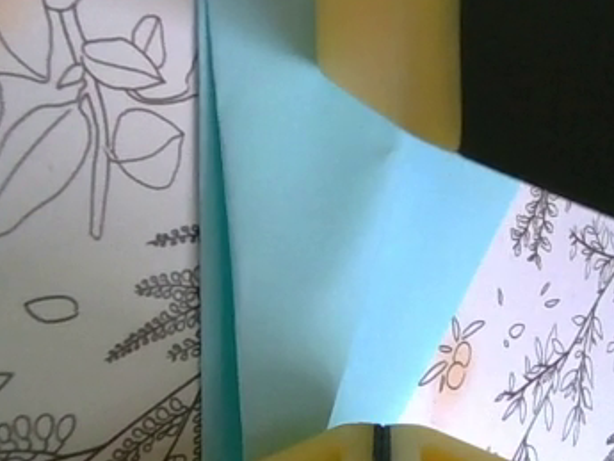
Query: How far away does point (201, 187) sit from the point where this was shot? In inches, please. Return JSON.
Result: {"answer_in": 3.4}
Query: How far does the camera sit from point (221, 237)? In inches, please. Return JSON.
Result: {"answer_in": 3.5}
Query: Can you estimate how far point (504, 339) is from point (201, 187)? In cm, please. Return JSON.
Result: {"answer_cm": 7.4}
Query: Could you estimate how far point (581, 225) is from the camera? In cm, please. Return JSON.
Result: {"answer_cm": 15.1}
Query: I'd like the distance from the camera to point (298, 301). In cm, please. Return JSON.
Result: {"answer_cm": 9.7}
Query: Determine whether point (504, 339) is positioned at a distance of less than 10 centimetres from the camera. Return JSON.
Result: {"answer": false}
